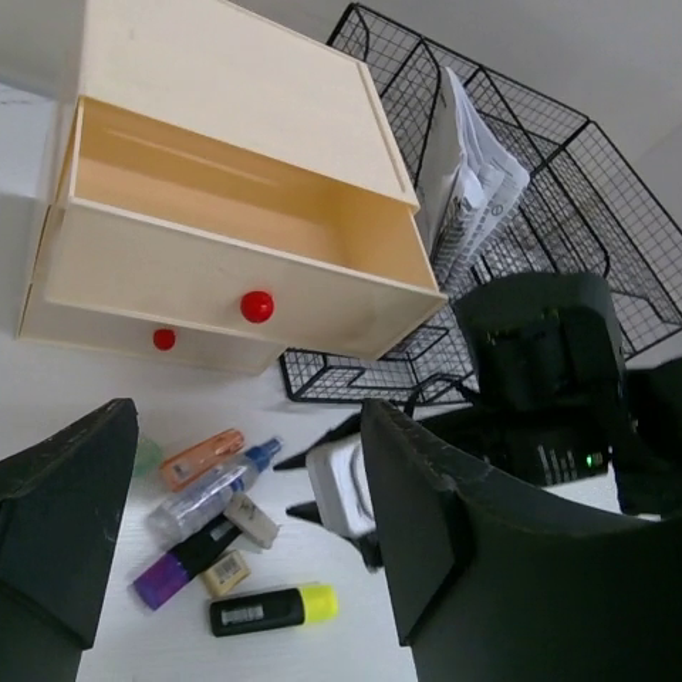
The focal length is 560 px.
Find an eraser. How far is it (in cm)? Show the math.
Location: (229, 569)
Opposite edges: (208, 589), (244, 559)
Apparent span = sqrt((244 - 208)^2 + (589 - 559)^2) = 47 px
Real span ≈ 3.5 cm
Distance from the camera = focal length * real span / apparent span = 560 * 3.5 / 47 = 41.7 cm
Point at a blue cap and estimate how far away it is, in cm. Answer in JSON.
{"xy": [260, 455], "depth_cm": 47.6}
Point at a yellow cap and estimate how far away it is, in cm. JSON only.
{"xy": [321, 603], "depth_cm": 43.8}
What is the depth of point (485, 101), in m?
0.72
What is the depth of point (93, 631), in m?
0.12
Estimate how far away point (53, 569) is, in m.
0.09
